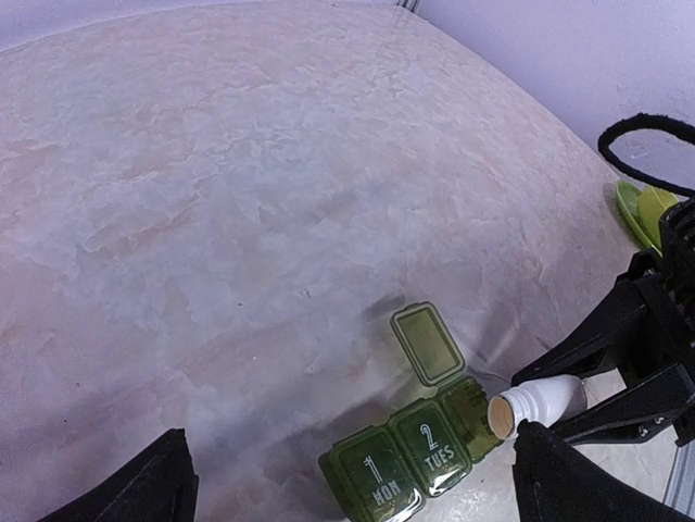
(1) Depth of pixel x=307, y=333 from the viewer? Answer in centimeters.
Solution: Looks like 19.0 centimeters.
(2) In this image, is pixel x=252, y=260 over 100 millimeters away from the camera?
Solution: yep
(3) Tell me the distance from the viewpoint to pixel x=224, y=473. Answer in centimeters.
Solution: Looks like 13.9 centimeters.
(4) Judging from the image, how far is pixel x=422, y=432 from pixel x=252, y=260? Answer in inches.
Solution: It comes to 4.9 inches.
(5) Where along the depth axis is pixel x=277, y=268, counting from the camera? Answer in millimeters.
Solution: Roughly 207 millimeters from the viewpoint.
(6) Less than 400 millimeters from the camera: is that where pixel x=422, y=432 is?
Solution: yep
